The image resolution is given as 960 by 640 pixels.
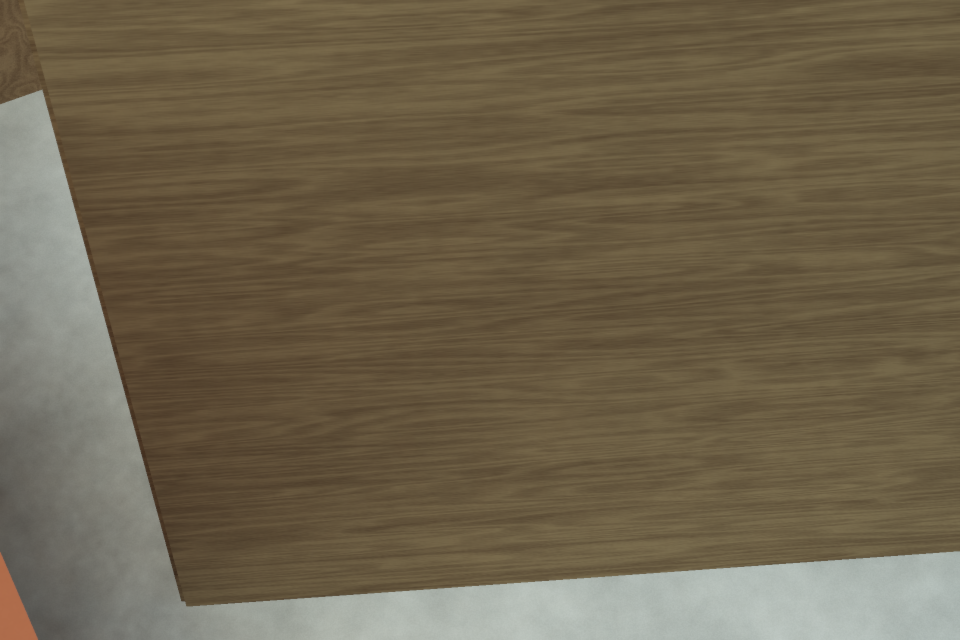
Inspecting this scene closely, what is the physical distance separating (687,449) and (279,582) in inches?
9.40

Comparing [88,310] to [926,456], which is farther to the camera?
[88,310]

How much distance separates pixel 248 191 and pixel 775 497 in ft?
1.186

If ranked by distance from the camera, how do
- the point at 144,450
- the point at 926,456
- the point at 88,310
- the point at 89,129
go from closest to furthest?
the point at 89,129 → the point at 144,450 → the point at 926,456 → the point at 88,310

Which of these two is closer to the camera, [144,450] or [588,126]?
[588,126]

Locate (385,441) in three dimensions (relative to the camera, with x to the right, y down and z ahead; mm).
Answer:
(-46, 60, 839)

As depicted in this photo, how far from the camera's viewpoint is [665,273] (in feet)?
2.481

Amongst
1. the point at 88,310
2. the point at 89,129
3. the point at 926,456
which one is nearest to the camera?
the point at 89,129

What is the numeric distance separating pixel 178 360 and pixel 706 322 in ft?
0.793

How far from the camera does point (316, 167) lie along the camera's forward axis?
0.686 meters

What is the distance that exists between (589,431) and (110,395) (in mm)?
338

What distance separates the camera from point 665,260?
749mm

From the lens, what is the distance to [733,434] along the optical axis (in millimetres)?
859

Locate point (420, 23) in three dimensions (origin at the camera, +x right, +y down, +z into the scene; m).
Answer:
(-0.022, -0.110, 0.632)

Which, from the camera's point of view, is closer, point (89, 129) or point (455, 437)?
point (89, 129)

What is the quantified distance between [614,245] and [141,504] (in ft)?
1.256

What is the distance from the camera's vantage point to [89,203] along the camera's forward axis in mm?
692

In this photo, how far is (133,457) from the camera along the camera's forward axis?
1.010 m

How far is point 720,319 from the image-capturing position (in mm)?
785

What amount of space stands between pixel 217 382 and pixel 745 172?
26.2 centimetres

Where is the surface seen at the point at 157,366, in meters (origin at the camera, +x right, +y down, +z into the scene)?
(-0.147, 0.021, 0.778)

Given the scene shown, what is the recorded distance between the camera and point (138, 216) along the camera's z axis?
0.700 m

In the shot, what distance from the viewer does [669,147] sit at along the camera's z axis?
0.694 m
